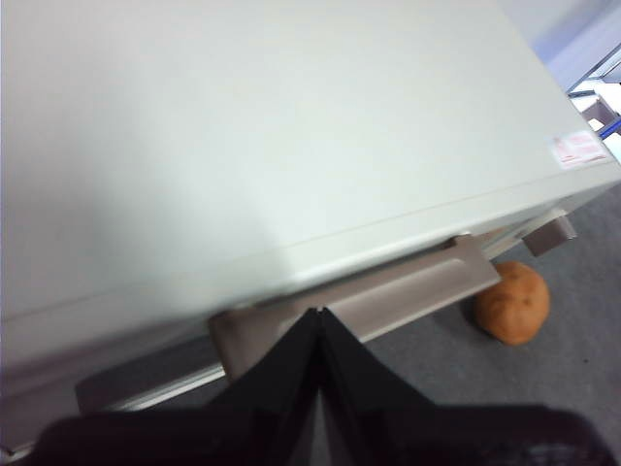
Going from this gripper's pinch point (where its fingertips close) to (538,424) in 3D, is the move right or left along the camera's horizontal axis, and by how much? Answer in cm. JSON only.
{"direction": "right", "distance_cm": 2.6}

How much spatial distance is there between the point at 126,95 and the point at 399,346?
316 mm

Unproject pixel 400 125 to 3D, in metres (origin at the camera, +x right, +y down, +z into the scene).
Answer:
(0.039, -0.051, 0.209)

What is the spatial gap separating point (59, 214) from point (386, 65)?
17.0 cm

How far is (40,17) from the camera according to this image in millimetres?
158

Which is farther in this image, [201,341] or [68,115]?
[201,341]

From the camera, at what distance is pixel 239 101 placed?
0.579 ft

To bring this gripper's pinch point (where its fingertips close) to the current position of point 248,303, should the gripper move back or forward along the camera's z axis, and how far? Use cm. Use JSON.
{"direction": "forward", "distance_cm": 2.3}

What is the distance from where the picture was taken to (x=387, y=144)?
7.85 inches

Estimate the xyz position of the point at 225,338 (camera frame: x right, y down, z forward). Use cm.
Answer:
(-3.0, 3.4, 14.5)

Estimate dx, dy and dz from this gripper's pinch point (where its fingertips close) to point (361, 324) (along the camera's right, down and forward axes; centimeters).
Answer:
(1.6, 0.5, 4.3)

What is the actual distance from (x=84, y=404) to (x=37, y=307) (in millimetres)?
94

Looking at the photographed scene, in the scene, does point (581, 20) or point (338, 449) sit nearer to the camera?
point (338, 449)

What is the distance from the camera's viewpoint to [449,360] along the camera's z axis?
16.17 inches

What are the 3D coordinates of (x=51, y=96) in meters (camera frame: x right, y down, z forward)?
(-0.087, -0.045, 0.145)

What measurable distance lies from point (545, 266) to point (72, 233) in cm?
53.4

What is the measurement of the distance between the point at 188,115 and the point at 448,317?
13.72 inches

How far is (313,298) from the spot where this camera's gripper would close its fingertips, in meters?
0.04

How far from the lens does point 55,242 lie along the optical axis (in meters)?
0.12

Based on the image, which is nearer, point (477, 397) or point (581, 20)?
point (477, 397)

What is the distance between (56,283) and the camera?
0.12 metres

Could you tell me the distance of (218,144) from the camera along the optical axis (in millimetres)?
162

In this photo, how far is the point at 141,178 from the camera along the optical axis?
5.66 inches

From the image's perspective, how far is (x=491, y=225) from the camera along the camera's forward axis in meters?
0.22

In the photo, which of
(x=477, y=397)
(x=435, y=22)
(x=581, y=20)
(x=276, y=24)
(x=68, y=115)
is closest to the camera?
(x=68, y=115)

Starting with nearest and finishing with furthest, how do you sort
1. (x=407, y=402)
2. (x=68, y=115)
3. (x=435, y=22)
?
(x=407, y=402) → (x=68, y=115) → (x=435, y=22)

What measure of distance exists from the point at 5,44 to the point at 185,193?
0.260 ft
